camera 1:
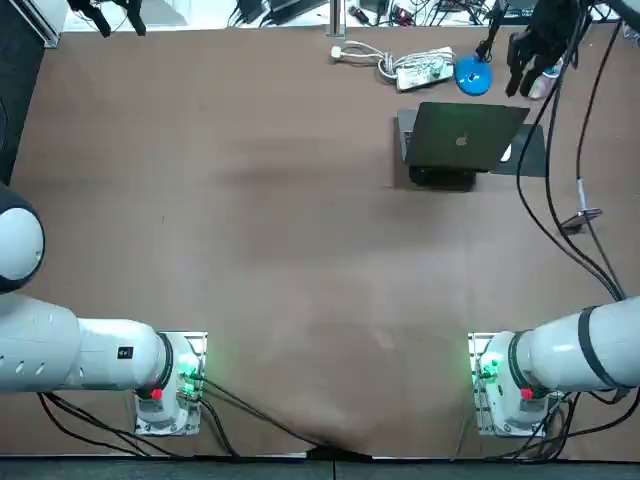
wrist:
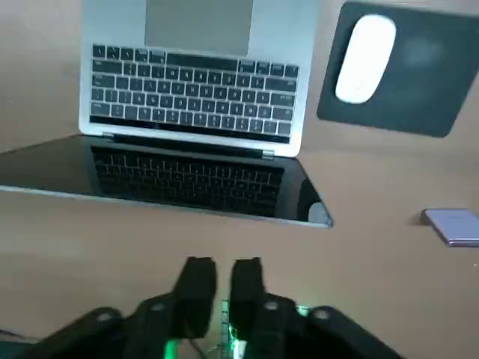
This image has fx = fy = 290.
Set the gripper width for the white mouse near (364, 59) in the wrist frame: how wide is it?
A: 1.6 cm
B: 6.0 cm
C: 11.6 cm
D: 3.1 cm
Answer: B
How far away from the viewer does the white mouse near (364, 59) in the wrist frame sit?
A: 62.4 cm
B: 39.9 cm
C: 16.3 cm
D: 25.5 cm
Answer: B
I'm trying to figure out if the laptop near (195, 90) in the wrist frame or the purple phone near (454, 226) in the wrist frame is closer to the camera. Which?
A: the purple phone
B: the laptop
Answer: B
